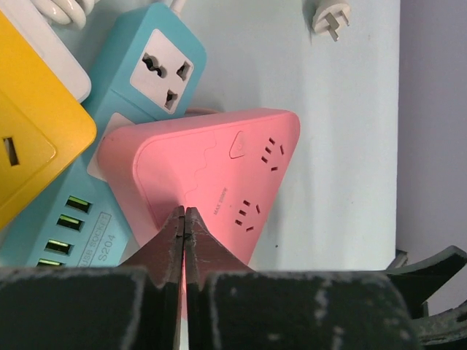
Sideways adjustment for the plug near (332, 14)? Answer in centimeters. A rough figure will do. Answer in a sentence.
The lateral shift required before the jaws line up with the plug near (332, 14) is 14 centimeters to the right.
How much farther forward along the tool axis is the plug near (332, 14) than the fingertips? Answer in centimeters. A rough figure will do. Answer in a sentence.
The fingertips would draw level with the plug near (332, 14) after a forward move of 22 centimeters.
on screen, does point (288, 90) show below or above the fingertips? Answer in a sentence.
Point (288, 90) appears above the fingertips in the picture.
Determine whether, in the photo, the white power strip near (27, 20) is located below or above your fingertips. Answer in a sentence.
In the photo, the white power strip near (27, 20) is above the fingertips.
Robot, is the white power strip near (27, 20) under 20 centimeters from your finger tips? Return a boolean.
true
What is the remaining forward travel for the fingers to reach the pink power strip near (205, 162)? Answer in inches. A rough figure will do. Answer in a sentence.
Along the tool axis, the pink power strip near (205, 162) sits beyond the tool tip by 1 inch.
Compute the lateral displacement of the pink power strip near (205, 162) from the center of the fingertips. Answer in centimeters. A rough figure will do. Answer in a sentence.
Centering the tool tip on the pink power strip near (205, 162) calls for a sideways translation of 1 centimeter to the right.
